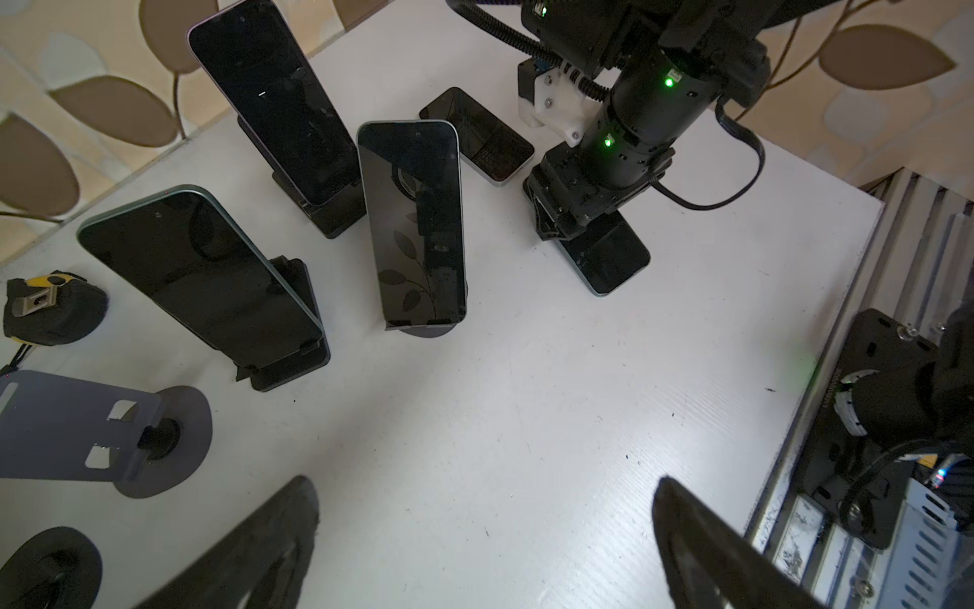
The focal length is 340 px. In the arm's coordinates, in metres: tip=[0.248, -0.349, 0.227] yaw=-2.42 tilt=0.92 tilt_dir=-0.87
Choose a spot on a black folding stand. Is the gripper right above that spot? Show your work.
Black folding stand: pixel (333, 214)
Spot straight below the gripper: (478, 486)
Error right in the image ≈ -0.161 m
Error up in the image ≈ 0.254 m
Image right, in the arm's axes = (cos(yaw), sin(yaw)) = (cos(-2.42), sin(-2.42)) = (-0.751, -0.661)
Image up, in the arm's axes = (-sin(yaw), cos(yaw)) = (0.661, -0.751)
Move = error right × image right + error up × image up = -0.161 × (-0.751, -0.661) + 0.254 × (0.661, -0.751) = (0.289, -0.084) m
Goal = tip + move = (0.248, -0.349) + (0.289, -0.084) = (0.537, -0.433) m
Distance to move = √(0.289² + (-0.084)²) = 0.301 m
Lined up (within 0.02 m)? 0.301 ≥ 0.02, so no
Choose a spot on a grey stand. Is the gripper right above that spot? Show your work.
Grey stand: pixel (150, 434)
Spot straight below the gripper: (478, 486)
Error right in the image ≈ -0.255 m
Error up in the image ≈ 0.037 m
Image right, in the arm's axes = (cos(yaw), sin(yaw)) = (cos(-2.42), sin(-2.42)) = (-0.751, -0.661)
Image up, in the arm's axes = (-sin(yaw), cos(yaw)) = (0.661, -0.751)
Move = error right × image right + error up × image up = -0.255 × (-0.751, -0.661) + 0.037 × (0.661, -0.751) = (0.216, 0.141) m
Goal = tip + move = (0.248, -0.349) + (0.216, 0.141) = (0.464, -0.208) m
Distance to move = √(0.216² + 0.141²) = 0.258 m
Lined up (within 0.02 m)? 0.258 ≥ 0.02, so no
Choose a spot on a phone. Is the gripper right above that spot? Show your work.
Phone: pixel (495, 148)
Spot straight below the gripper: (478, 486)
Error right in the image ≈ 0.021 m
Error up in the image ≈ 0.343 m
Image right, in the arm's axes = (cos(yaw), sin(yaw)) = (cos(-2.42), sin(-2.42)) = (-0.751, -0.661)
Image up, in the arm's axes = (-sin(yaw), cos(yaw)) = (0.661, -0.751)
Move = error right × image right + error up × image up = 0.021 × (-0.751, -0.661) + 0.343 × (0.661, -0.751) = (0.211, -0.271) m
Goal = tip + move = (0.248, -0.349) + (0.211, -0.271) = (0.459, -0.620) m
Distance to move = √(0.211² + (-0.271)²) = 0.343 m
Lined up (within 0.02 m)? 0.343 ≥ 0.02, so no
